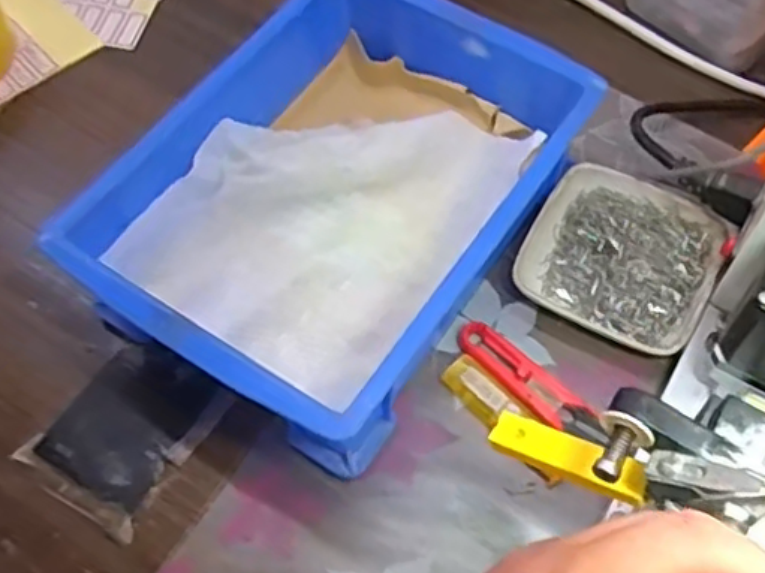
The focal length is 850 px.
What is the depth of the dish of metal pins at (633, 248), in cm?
46.5
